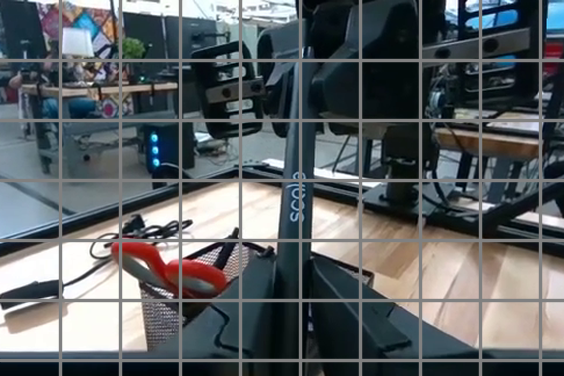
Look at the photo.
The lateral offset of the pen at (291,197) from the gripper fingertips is 0.1 centimeters to the left.
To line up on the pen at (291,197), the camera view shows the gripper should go up.
